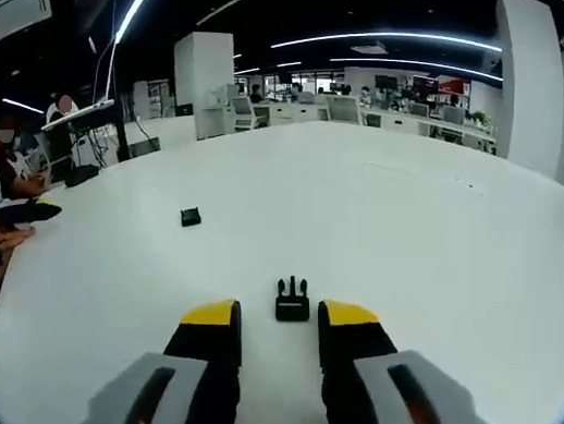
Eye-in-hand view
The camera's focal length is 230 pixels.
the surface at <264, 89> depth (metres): 5.35
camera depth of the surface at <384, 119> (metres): 2.12
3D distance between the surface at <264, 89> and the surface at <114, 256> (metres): 6.09
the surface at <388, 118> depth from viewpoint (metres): 2.09
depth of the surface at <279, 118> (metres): 2.95
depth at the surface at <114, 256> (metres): 0.17
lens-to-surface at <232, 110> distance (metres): 3.58
